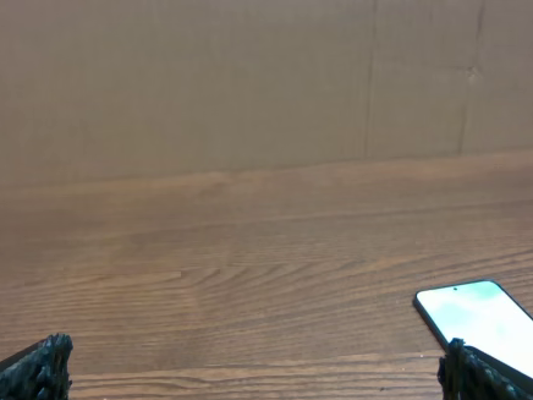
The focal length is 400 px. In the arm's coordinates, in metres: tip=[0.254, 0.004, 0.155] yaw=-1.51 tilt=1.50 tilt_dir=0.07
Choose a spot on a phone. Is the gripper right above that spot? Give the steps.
Phone: pixel (470, 311)
Spot straight below the gripper: below the image
Gap right in the image ≈ 0.161 m
Gap up in the image ≈ 0.176 m
Image right, in the arm's axes = (cos(yaw), sin(yaw)) = (cos(-1.51), sin(-1.51)) = (0.061, -0.998)
Image up, in the arm's axes = (-sin(yaw), cos(yaw)) = (0.998, 0.061)
Move = gap right × image right + gap up × image up = 0.161 × (0.061, -0.998) + 0.176 × (0.998, 0.061) = (0.185, -0.150) m
Target = tip + move = (0.254, 0.004) + (0.185, -0.150) = (0.439, -0.146) m
Length of the move = √(0.185² + (-0.150)²) = 0.238 m
Lined up (within 0.02 m)? 0.238 ≥ 0.02, so no
